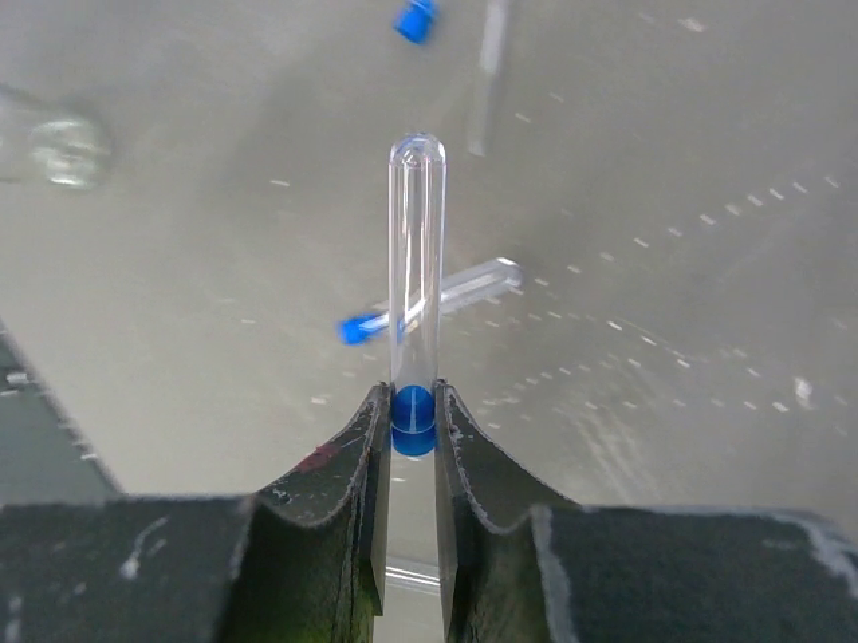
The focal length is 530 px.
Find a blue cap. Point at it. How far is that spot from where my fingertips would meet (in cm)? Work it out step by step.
Where the fingertips would meet: at (415, 397), depth: about 14.9 cm
Blue cap: at (412, 414), depth: about 14.2 cm
Ahead = object depth - fingertip depth = 14.2 - 14.9 = -0.7 cm
Right of the fingertips: about -0.1 cm
Down from the fingertips: about 0.4 cm
Total distance = sqrt(ahead^2 + right^2 + down^2) = sqrt((-0.7)^2 + (-0.1)^2 + 0.4^2) = 0.8 cm
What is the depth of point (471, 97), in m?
0.239
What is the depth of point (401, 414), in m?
0.142
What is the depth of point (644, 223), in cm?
22.8
